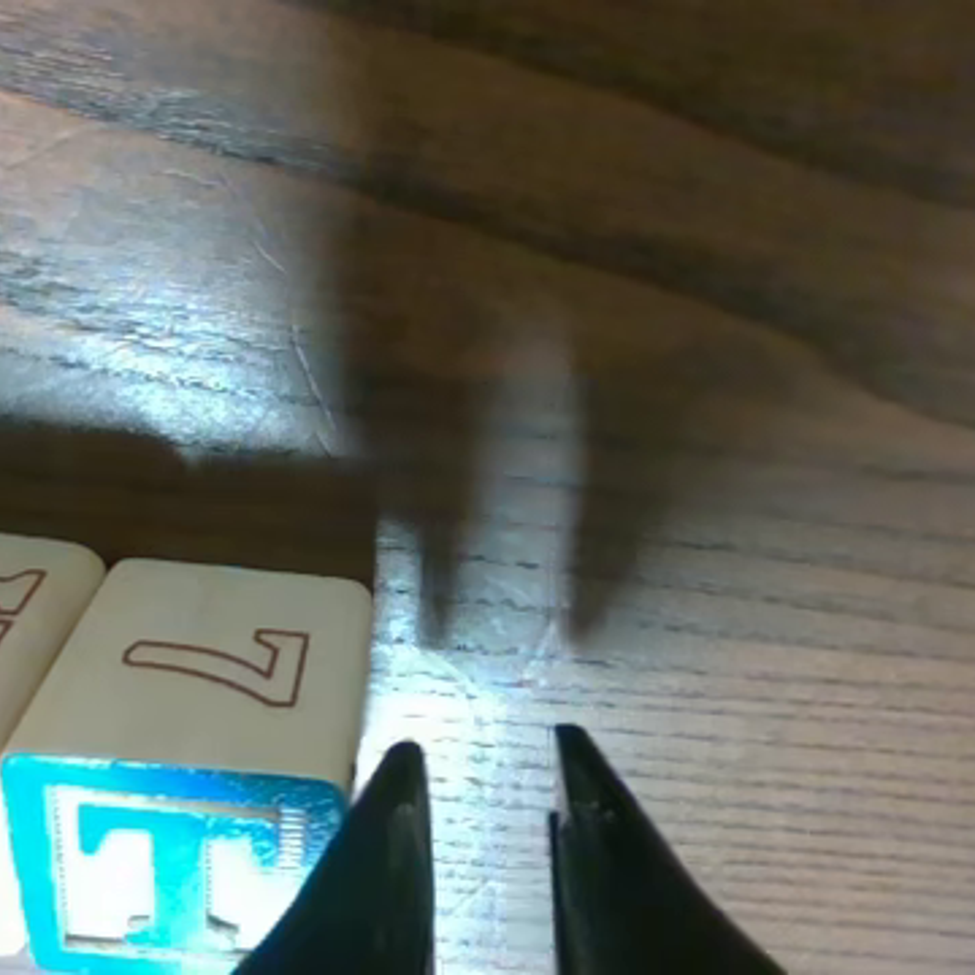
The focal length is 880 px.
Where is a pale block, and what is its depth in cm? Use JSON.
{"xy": [177, 770], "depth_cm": 7.8}
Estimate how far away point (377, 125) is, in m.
0.079
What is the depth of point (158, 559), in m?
0.100
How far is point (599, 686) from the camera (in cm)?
11.0
